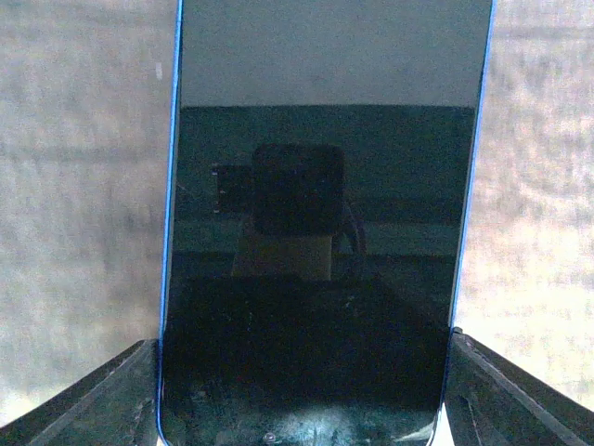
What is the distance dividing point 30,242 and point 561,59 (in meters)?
0.149

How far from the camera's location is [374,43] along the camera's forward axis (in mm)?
80

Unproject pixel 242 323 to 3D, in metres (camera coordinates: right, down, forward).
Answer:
(-0.014, 0.023, 0.086)

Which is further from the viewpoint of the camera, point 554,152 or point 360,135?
point 554,152

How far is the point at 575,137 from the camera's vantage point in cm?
10.3

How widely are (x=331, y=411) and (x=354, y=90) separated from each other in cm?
7.7

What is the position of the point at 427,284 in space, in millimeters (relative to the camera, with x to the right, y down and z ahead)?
(31, 14, 88)

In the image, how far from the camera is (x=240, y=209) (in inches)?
3.26

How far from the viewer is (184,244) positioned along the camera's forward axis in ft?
0.273

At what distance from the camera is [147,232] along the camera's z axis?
0.306 feet

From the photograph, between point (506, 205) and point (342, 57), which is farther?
point (506, 205)

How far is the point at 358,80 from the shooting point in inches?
3.20

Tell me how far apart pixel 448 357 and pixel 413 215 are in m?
0.038

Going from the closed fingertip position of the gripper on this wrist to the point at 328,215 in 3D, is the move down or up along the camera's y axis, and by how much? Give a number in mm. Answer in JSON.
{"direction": "up", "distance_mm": 37}

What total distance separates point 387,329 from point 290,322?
24 millimetres

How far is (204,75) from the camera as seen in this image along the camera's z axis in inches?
3.11

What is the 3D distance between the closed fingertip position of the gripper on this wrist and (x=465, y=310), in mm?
51

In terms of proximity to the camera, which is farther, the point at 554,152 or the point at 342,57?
the point at 554,152

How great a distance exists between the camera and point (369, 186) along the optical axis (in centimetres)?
8.4

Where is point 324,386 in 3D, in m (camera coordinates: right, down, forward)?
(0.006, 0.039, 0.089)

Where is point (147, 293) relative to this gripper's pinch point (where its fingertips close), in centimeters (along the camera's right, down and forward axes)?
(-4.1, -1.7, 0.0)

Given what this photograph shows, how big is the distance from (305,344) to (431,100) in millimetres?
64

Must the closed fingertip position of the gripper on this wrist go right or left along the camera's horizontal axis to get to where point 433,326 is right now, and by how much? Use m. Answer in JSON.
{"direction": "right", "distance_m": 0.032}

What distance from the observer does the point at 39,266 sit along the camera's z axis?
9.1cm

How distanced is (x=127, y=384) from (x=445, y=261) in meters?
0.076
